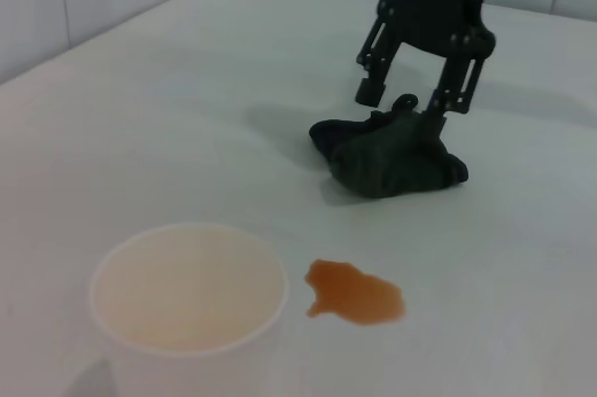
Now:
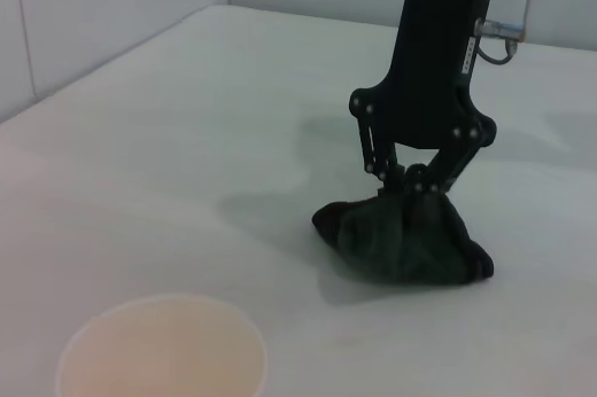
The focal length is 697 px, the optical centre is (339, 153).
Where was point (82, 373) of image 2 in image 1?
[114, 288]
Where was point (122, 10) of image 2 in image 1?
out of view
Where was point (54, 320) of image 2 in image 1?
[85, 251]
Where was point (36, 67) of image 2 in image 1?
[71, 14]
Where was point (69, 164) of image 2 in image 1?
[102, 108]
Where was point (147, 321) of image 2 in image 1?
[176, 247]
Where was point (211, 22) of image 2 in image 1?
out of view
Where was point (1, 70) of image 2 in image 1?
[39, 15]
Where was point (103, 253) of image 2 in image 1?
[133, 192]
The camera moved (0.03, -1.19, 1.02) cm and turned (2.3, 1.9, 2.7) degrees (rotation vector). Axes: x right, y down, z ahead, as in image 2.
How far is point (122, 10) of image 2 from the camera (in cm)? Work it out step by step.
In image 1: out of view, so can't triangulate
Depth ≈ 73.2 cm
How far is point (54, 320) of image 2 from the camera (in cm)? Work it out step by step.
In image 1: (85, 251)
Lens distortion: small
Without the rotation = (85, 251) rotated by (-2.3, -1.9, -2.7) degrees = (62, 294)
Disparity in y = 294 - 320 = -26 px
Pixels from centre = 294 - 153 = 141 px
Depth = (focal length × move down - pixels from centre × move ahead) / disparity = (697 × (-1.19) - 141 × 1.02) / (-26) = (-829.43 - 143.82) / (-26) = -973.25 / (-26) = 37.4 cm
